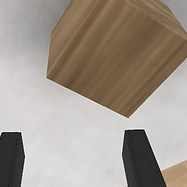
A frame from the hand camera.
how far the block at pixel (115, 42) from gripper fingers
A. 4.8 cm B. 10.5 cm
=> A.
